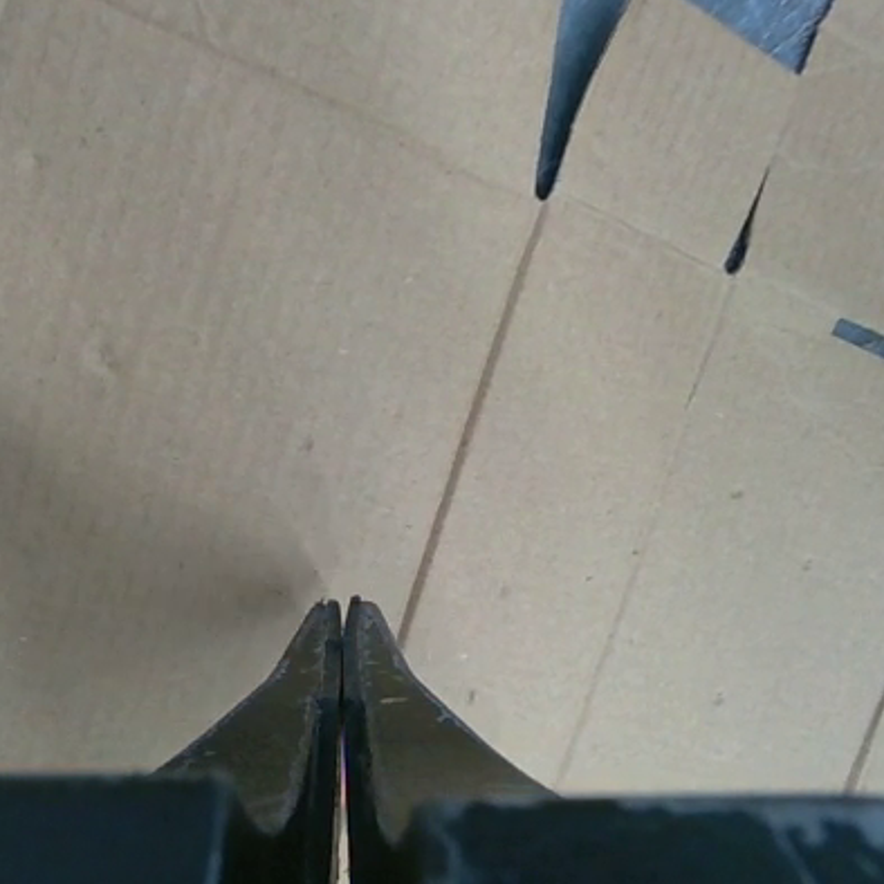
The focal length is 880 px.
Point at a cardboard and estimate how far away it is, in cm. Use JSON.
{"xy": [683, 117], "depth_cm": 16.5}
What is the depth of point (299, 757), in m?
0.08
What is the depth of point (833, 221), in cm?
18.5
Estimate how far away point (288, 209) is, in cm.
14.3
